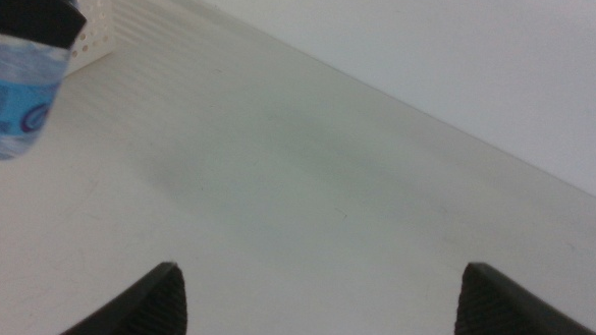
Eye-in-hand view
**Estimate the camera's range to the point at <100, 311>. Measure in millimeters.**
approx. 90 millimeters

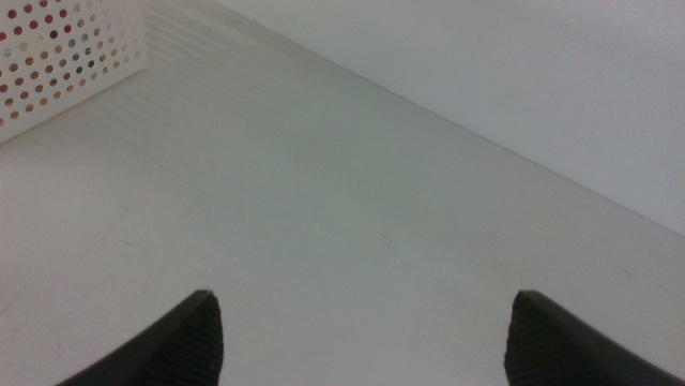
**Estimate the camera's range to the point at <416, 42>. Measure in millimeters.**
approx. 589 millimeters

